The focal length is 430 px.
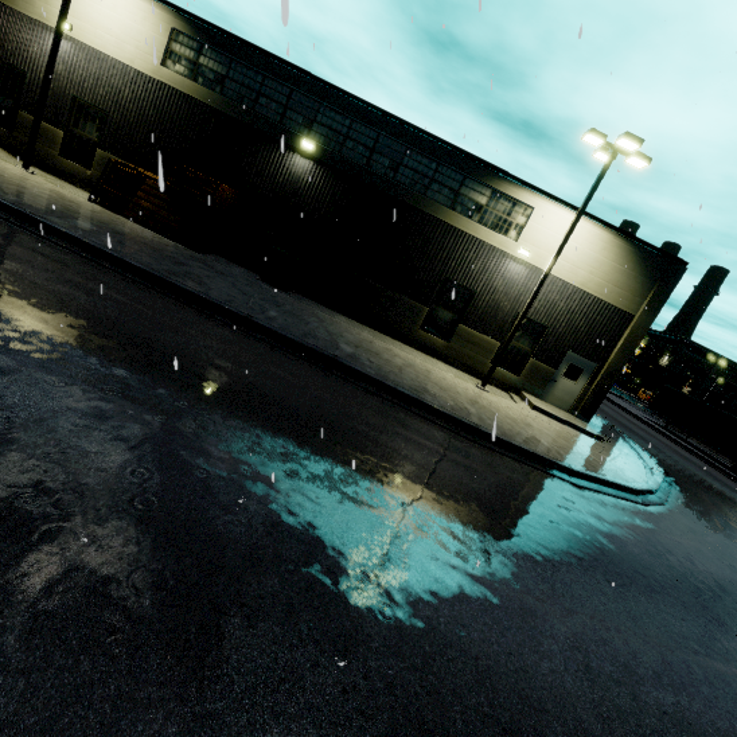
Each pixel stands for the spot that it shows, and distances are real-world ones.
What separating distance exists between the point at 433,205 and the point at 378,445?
13020 mm

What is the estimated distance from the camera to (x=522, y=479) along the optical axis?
9788 mm

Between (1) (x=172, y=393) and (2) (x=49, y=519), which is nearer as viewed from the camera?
(2) (x=49, y=519)

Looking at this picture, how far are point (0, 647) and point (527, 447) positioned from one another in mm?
10995

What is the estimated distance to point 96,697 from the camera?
8.54ft

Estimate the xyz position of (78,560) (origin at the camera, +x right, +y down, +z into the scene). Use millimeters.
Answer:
(-2213, 1467, 3338)

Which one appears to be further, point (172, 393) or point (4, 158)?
point (4, 158)

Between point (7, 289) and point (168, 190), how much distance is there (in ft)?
35.9

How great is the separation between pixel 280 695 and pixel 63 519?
7.33 feet

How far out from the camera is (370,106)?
16.9 m

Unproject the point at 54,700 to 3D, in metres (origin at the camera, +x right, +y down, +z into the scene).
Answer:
(-1.79, 1.90, 2.51)

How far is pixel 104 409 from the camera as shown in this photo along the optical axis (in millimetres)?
5205

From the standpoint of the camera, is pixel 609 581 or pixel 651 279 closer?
pixel 609 581

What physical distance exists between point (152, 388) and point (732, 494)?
28.3m

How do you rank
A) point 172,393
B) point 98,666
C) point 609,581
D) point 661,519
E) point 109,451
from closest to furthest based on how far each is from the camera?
point 98,666, point 109,451, point 172,393, point 609,581, point 661,519

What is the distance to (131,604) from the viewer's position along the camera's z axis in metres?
3.20

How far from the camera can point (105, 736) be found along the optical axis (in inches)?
96.8

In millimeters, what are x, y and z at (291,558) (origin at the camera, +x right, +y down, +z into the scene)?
(-765, 1899, 4322)

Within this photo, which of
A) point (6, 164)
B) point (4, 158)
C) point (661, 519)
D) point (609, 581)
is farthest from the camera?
point (4, 158)

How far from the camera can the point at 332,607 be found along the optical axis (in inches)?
158

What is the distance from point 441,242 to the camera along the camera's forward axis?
18.0 meters

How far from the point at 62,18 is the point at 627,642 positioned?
23.5 metres

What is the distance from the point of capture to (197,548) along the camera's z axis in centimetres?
393
